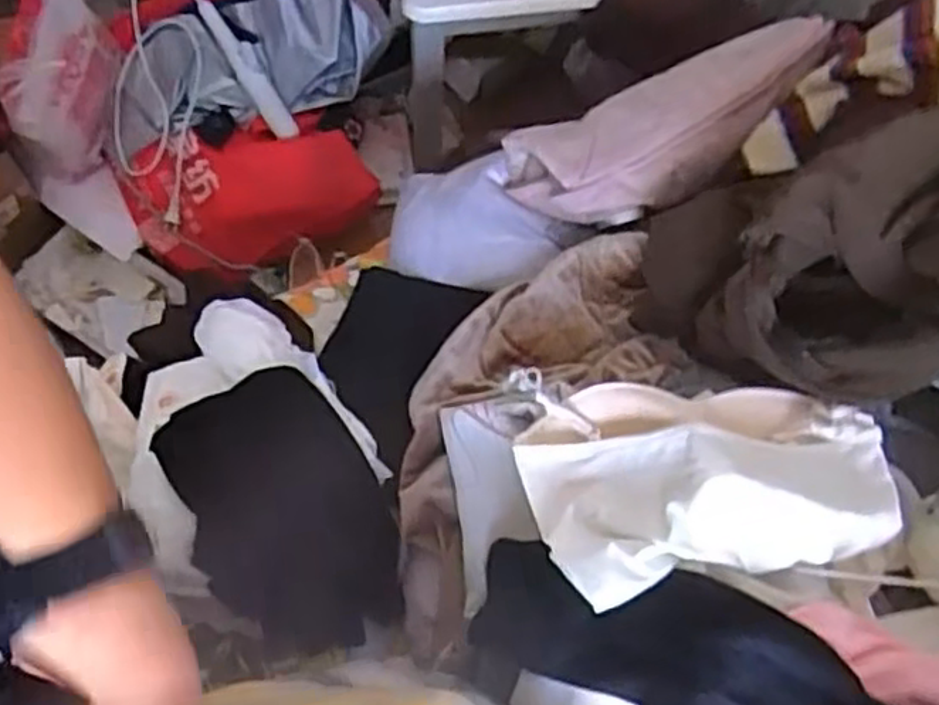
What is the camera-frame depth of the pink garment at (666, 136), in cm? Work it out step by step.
Opposite edges: (504, 187), (828, 53)
Physical size across the line of sight ≈ 33.8 cm
Size in pixels = √((828 − 504)² + (187 − 53)²) = 351 px
Focal length ≈ 880 px
Depth = focal length × physical size ÷ size in pixels = 880 × 33.8 ÷ 351 = 84.7 cm
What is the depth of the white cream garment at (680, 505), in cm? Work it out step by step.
Opposite edges: (530, 511), (881, 439)
Physical size across the line of sight ≈ 26.2 cm
Size in pixels = √((881 − 530)² + (511 − 439)²) = 358 px
Depth = focal length × physical size ÷ size in pixels = 880 × 26.2 ÷ 358 = 64.4 cm
